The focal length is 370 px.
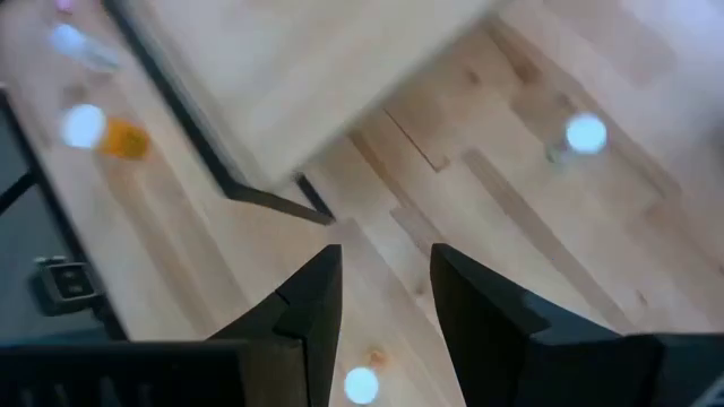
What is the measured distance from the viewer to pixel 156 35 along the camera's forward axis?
253 mm

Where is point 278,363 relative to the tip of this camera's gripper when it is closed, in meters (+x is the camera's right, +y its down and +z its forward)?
(-0.020, 0.000, -0.067)

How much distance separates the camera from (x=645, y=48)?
31.1 centimetres

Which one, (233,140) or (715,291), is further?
(715,291)

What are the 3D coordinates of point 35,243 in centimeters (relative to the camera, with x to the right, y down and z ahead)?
(-38.6, 5.1, 43.3)

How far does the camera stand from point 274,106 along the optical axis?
226 mm

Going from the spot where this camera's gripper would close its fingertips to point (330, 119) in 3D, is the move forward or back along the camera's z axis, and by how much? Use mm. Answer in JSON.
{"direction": "forward", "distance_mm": 107}

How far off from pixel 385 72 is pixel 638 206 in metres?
0.244

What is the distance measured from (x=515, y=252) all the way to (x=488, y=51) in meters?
0.186

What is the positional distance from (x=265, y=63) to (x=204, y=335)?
0.286 m

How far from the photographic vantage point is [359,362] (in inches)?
13.31

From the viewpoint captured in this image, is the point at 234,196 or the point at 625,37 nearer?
the point at 234,196

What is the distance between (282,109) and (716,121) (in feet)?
1.119

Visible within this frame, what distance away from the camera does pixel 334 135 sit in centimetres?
21.5

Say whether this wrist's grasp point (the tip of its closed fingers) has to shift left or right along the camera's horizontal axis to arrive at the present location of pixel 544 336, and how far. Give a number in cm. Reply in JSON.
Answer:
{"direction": "right", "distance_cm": 1.9}

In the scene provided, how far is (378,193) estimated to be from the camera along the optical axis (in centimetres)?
34.9

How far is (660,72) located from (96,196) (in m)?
0.586

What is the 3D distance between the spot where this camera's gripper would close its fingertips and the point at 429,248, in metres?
0.232

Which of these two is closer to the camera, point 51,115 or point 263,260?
point 263,260

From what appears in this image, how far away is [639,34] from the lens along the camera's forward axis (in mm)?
313

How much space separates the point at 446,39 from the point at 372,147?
0.520ft

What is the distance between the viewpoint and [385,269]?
341 millimetres

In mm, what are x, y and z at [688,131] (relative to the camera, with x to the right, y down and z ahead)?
(268, -56, 297)

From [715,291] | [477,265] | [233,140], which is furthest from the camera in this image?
[715,291]

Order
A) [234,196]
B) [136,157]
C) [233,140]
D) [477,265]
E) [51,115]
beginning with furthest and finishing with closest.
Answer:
[51,115], [136,157], [233,140], [234,196], [477,265]

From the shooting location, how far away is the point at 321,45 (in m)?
0.223

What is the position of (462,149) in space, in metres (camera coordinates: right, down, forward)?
(0.093, -0.046, 0.335)
